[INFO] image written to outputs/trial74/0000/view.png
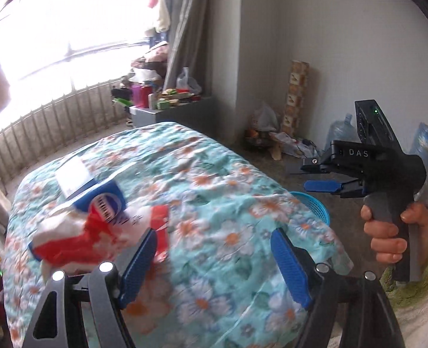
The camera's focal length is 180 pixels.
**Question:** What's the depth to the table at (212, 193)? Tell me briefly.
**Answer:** I'd say 317 mm.

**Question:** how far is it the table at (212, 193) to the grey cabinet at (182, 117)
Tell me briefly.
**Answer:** Roughly 1003 mm.

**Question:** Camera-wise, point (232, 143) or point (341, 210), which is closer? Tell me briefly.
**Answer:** The closer one is point (341, 210).

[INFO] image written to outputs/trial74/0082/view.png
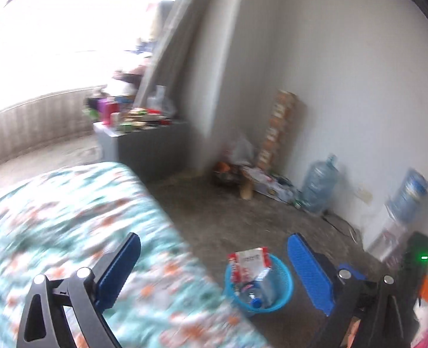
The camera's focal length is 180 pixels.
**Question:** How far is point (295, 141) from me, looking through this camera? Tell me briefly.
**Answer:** Roughly 1480 mm.

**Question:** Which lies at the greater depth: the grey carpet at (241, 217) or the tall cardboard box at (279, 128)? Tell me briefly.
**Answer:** My answer is the tall cardboard box.

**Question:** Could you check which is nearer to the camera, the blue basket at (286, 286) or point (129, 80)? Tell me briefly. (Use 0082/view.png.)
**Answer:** The blue basket at (286, 286), I think.

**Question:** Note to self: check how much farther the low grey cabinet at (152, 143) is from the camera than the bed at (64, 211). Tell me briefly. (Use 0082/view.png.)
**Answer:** Depth difference is 840 mm.

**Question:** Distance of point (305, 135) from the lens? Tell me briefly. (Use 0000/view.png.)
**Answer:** That's 1645 mm.

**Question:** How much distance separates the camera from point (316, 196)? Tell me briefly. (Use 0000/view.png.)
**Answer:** The camera is 1053 mm from point (316, 196).

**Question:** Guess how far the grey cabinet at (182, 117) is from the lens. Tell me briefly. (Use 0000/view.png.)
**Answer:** That's 1199 mm.

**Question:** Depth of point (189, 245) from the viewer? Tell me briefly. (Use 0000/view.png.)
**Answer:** About 236 mm.

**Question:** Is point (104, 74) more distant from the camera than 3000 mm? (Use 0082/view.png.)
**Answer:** no

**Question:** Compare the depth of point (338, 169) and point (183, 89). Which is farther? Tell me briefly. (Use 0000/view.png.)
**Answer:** The more distant is point (183, 89).

